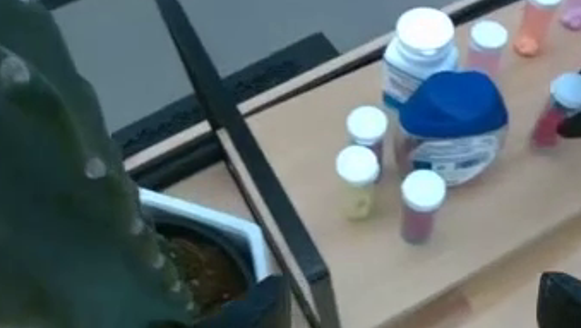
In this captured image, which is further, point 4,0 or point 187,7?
point 187,7

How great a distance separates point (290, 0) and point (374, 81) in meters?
1.423

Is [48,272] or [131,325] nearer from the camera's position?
[48,272]

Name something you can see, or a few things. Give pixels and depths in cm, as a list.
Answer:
- larger blue-capped bottle [453,121]: 33.6 cm
- shelf [497,232]: 38.1 cm

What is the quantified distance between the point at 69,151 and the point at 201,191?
0.351 meters

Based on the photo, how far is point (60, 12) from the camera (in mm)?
1884

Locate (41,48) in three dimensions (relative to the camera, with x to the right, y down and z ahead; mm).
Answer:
(-56, -26, 138)

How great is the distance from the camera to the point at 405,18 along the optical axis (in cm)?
38.5

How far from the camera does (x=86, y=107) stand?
0.160 meters

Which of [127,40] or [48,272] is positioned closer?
[48,272]

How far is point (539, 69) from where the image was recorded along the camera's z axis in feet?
1.492

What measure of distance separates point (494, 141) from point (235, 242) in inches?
7.18

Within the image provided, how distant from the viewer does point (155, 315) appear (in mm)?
247

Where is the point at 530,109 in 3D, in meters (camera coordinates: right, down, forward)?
(0.196, -0.045, 0.435)

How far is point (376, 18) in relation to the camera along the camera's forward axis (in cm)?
173.8

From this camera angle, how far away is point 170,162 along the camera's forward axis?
0.478 meters

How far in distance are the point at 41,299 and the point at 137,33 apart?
5.745 feet

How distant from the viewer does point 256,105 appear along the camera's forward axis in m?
0.505
